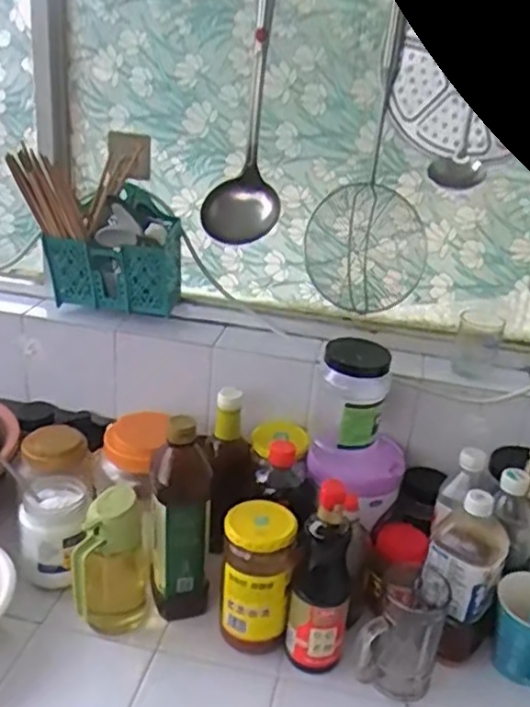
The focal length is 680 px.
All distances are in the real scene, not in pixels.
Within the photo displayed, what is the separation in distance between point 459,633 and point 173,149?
0.762 meters

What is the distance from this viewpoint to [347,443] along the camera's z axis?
2.892ft

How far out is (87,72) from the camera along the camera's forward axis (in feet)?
3.204

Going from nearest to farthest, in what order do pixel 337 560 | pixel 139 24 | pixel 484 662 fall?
pixel 337 560
pixel 484 662
pixel 139 24

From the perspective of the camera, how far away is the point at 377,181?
3.050 ft

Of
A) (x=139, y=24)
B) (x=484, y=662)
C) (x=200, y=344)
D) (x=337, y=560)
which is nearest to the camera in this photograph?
(x=337, y=560)

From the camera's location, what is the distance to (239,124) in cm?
96.2

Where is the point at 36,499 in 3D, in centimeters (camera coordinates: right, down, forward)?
(-29.5, 18.9, 87.4)

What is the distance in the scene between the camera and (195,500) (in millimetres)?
824

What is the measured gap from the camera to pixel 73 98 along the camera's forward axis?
985 mm

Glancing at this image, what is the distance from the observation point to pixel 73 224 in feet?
3.120

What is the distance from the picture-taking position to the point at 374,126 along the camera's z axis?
90.8cm

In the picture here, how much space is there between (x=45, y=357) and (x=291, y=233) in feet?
1.385

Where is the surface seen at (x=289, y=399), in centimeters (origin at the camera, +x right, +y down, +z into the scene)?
(3.8, 7.1, 104.3)

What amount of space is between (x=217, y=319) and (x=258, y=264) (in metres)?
0.107

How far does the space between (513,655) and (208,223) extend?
2.171 ft

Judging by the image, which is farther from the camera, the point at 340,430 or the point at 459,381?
the point at 459,381

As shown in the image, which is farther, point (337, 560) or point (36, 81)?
point (36, 81)

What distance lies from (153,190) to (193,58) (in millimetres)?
195

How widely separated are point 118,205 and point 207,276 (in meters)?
0.172

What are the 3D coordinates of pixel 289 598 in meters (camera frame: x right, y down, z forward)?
(0.030, 0.292, 0.805)

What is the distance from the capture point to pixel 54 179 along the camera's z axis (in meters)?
0.891

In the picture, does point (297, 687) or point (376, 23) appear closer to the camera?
point (297, 687)
